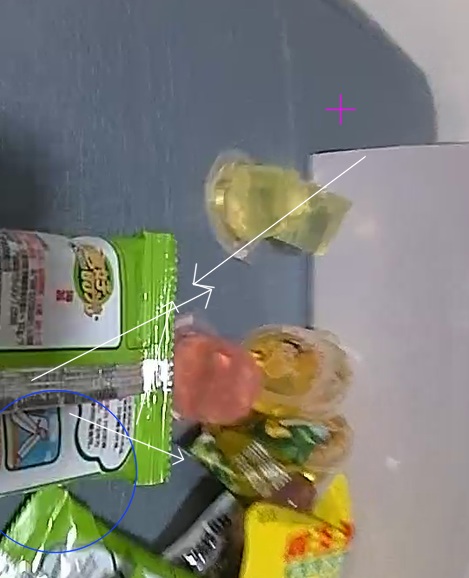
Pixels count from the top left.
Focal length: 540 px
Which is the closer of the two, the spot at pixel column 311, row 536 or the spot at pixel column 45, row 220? The spot at pixel column 45, row 220.
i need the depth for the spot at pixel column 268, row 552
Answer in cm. 21.4 cm.
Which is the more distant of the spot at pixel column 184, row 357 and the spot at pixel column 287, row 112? The spot at pixel column 287, row 112.
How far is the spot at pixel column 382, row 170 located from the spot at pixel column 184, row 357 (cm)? 14.8 cm.
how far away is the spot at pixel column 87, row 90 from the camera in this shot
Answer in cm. 17.8 cm.
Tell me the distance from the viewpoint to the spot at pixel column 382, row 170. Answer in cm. 26.9 cm.
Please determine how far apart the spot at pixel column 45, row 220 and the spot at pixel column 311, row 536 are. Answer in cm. 17.6 cm.
